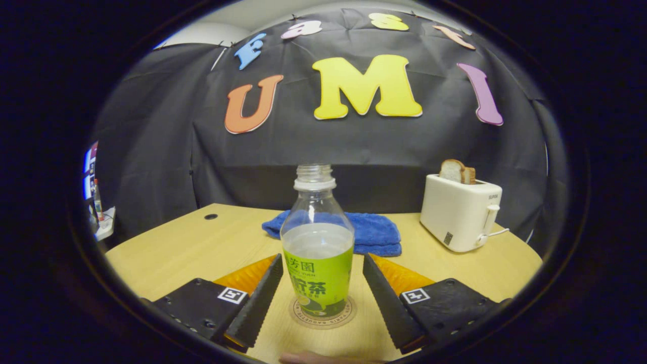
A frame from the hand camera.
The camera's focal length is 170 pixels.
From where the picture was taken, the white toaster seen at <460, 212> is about 24.0 cm away.
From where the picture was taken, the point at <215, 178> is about 73.2 cm away.
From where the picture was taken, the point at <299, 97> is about 52.8 cm away.
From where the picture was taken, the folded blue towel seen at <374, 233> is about 32.9 cm away.
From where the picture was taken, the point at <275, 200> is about 62.7 cm away.
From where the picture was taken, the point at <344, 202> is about 54.5 cm away.
